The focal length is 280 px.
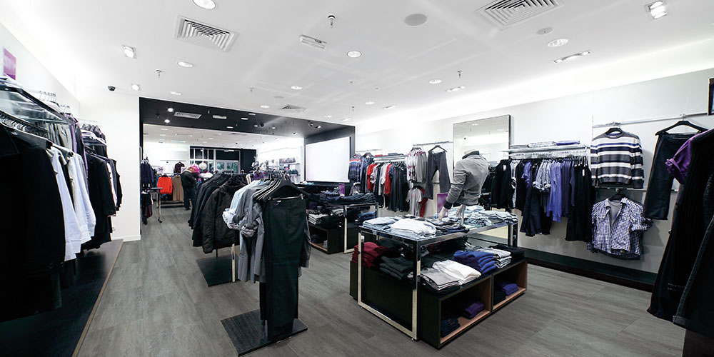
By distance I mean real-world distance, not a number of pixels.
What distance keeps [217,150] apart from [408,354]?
702 inches

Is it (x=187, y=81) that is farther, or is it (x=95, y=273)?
(x=187, y=81)

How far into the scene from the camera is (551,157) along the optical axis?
460cm

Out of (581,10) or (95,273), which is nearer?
(581,10)

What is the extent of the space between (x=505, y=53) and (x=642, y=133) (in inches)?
86.9

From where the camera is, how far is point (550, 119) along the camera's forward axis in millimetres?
4711

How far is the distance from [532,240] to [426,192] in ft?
7.69

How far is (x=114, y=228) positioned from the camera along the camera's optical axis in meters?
5.56

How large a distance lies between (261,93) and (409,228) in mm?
4514

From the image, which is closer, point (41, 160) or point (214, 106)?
point (41, 160)

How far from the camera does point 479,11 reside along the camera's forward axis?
278 centimetres

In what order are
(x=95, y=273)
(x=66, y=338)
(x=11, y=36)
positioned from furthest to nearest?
(x=95, y=273) > (x=11, y=36) > (x=66, y=338)

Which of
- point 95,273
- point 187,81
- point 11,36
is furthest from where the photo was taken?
point 187,81

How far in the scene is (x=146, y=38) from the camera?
336 cm

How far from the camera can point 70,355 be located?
2.02 metres

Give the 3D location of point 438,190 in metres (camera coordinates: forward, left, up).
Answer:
(6.47, -1.92, -0.29)

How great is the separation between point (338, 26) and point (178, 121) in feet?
22.6

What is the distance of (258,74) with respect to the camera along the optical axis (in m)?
4.58

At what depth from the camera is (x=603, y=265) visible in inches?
160

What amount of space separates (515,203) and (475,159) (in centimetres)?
197

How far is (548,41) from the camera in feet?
11.1

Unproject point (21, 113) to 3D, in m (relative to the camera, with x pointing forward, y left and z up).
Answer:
(1.98, 2.41, 0.47)

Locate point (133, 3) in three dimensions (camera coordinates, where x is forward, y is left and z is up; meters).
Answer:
(2.66, 2.15, 1.68)
